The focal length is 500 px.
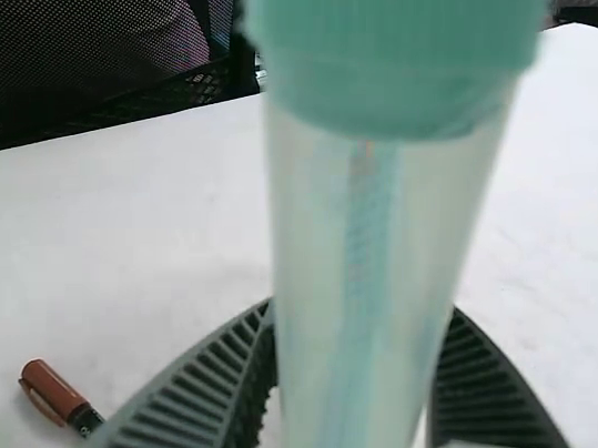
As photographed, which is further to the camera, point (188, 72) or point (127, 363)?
point (188, 72)

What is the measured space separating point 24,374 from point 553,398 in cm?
25.0

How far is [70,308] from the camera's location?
11.12 inches

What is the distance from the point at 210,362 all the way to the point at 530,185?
0.339 metres

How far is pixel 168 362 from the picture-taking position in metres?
0.254

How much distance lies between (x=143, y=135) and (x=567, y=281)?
13.24 inches

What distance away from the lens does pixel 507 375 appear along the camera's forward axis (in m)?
0.097

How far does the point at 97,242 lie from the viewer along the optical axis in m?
0.325

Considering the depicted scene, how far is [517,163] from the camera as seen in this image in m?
0.399

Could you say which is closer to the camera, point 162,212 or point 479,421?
point 479,421

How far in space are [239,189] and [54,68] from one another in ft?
1.294

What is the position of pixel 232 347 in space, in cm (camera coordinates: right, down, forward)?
(-1.4, 2.7, 10.9)

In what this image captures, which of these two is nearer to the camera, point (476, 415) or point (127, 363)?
point (476, 415)

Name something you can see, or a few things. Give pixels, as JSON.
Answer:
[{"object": "translucent teal-rimmed pouch", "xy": [384, 276]}]

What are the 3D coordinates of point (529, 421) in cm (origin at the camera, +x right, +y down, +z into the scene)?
(4.0, 3.4, 8.6)

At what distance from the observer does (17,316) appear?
27.9 centimetres

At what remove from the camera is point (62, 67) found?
2.039 feet

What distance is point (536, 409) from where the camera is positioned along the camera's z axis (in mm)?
88
